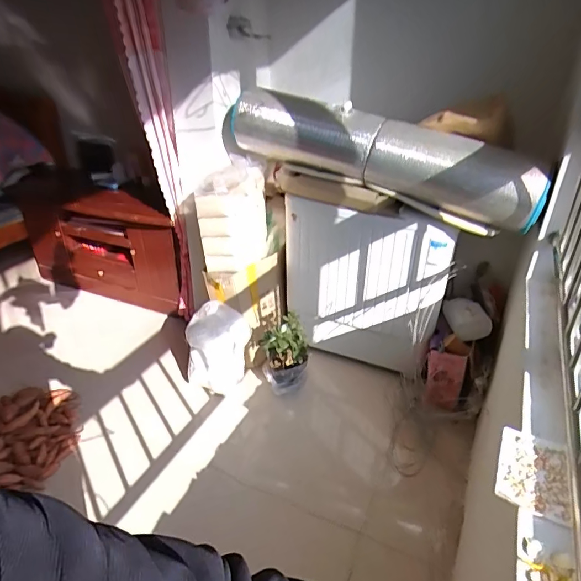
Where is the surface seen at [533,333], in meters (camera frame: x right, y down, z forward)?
(0.701, 0.125, 1.287)

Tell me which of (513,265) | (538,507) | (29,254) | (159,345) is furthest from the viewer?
(29,254)

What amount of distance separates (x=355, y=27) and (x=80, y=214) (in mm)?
1542

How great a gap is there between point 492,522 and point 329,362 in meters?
0.880

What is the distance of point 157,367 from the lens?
2.097 metres

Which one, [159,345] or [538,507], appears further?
[159,345]

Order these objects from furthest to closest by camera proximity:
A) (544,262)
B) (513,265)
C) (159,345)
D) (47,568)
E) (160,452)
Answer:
(159,345) > (513,265) > (160,452) > (544,262) > (47,568)

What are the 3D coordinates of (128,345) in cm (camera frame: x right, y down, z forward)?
(-79.3, 27.0, 218.6)

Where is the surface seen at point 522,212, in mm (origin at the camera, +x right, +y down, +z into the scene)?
(746, -251, 1431)

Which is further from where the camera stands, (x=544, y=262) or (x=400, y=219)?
(x=400, y=219)

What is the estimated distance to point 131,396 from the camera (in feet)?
6.330

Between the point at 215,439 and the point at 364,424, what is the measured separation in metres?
0.759

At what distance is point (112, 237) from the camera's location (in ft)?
7.478

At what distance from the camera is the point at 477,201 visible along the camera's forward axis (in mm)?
1505

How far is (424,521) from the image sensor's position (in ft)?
5.492

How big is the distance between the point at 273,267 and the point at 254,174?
42.9 centimetres

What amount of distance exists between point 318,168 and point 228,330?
728 millimetres

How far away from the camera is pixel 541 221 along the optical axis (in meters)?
1.556

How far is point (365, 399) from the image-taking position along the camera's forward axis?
2077mm

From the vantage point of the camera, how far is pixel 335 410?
2150mm

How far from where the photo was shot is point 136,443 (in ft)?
5.741

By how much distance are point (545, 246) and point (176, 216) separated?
57.68 inches

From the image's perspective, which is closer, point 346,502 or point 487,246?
point 487,246
